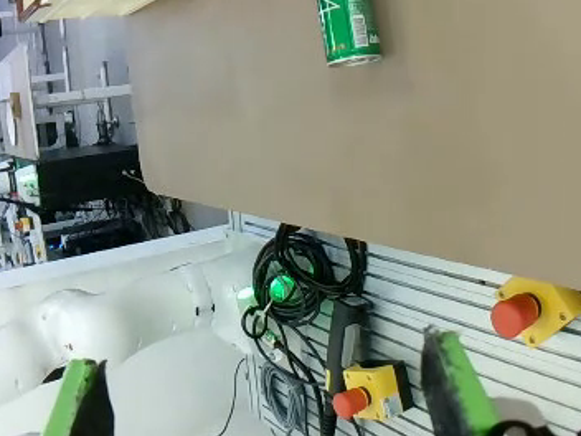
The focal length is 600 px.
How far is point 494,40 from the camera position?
447 mm

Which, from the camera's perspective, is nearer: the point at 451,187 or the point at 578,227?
the point at 578,227

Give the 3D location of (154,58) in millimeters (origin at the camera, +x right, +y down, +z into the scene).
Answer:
(-232, -272, 976)

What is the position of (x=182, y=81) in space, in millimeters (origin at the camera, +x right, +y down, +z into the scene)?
(-168, -212, 902)

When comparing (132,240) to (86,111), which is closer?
(132,240)

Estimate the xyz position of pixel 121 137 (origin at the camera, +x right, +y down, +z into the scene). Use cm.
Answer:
(-111.9, -52.6, 381.2)

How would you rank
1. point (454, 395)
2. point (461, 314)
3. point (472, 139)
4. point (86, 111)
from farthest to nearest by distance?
point (86, 111), point (461, 314), point (472, 139), point (454, 395)

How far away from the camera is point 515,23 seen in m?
0.426

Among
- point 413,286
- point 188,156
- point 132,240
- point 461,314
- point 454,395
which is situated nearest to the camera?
point 454,395

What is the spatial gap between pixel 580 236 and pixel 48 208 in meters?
2.667

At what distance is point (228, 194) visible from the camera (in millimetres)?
850

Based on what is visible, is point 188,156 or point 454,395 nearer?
point 454,395

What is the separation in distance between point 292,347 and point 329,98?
53.0 cm

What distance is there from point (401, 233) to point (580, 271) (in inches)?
7.75

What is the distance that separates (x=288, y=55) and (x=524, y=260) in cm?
36.2

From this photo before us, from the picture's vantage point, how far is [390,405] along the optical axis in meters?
0.807

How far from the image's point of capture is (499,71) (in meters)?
0.452

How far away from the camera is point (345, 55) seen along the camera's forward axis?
0.529 meters

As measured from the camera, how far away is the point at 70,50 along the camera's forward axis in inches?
178.62

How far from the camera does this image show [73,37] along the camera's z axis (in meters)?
4.446

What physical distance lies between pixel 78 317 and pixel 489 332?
0.557m

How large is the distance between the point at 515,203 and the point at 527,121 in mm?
69

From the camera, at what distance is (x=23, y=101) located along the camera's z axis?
2.680m
